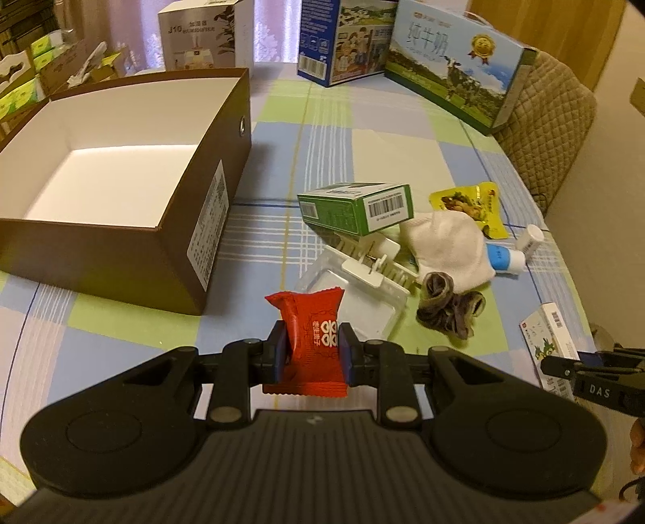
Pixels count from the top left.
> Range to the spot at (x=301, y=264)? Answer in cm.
I'd estimate 27.9 centimeters.
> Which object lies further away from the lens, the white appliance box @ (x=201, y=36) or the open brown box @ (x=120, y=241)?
The white appliance box sits farther back.
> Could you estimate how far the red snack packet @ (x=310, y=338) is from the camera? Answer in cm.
About 13.1 centimeters.
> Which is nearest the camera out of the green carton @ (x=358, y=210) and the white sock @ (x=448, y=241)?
The green carton is in front.
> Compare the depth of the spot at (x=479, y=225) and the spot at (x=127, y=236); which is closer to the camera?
The spot at (x=127, y=236) is the nearer one.
